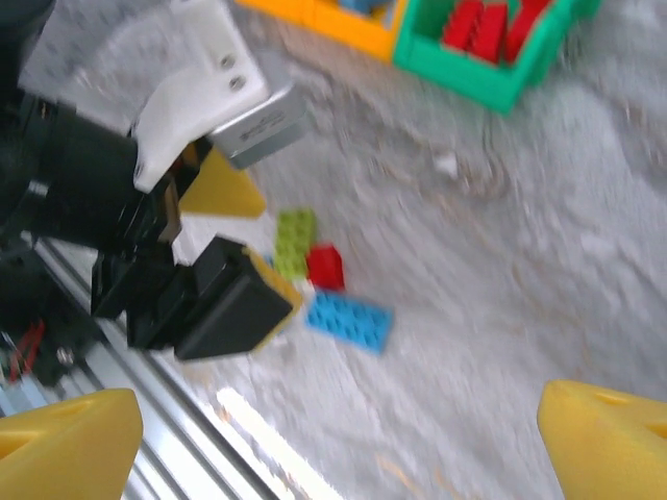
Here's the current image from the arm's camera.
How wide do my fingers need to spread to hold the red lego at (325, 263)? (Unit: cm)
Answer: 2.7 centimeters
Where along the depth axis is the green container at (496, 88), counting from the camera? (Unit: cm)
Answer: 32.7 centimeters
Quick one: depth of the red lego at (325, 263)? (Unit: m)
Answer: 0.324 meters
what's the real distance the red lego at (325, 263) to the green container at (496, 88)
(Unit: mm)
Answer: 198 millimeters
